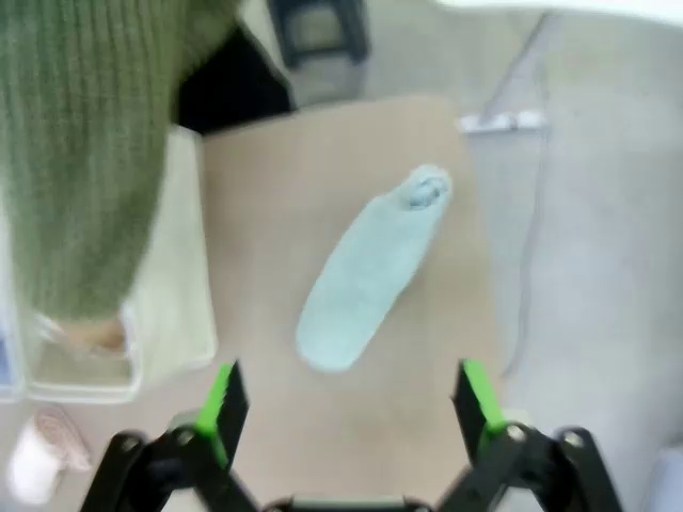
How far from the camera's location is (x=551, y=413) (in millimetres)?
1213

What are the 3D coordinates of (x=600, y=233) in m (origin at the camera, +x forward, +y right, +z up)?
(1.193, 0.937, 0.114)

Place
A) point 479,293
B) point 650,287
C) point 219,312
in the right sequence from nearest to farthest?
1. point 479,293
2. point 219,312
3. point 650,287

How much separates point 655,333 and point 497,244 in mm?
786

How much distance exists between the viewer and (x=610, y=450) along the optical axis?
3.833ft

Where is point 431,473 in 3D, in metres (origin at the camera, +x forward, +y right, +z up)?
(0.406, 0.105, -0.247)

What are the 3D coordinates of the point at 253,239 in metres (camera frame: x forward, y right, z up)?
(0.432, -0.101, 0.028)

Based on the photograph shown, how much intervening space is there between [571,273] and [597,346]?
297mm

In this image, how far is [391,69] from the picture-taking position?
4.263 feet

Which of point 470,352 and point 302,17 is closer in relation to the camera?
point 470,352

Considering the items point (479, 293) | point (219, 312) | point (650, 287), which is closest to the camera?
point (479, 293)

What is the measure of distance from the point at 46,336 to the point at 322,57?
130.1cm

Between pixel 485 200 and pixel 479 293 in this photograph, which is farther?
pixel 485 200

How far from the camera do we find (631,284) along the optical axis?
46.15 inches

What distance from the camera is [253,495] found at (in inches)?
17.15

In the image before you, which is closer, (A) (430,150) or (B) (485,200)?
(A) (430,150)

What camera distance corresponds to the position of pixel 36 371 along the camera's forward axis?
1.149ft

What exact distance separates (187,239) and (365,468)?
0.335 metres

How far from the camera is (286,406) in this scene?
1.402 ft

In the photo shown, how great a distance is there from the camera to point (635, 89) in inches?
45.58

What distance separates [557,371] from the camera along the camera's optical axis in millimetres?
1214

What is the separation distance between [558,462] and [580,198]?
4.616ft

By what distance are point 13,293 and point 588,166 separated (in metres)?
1.603
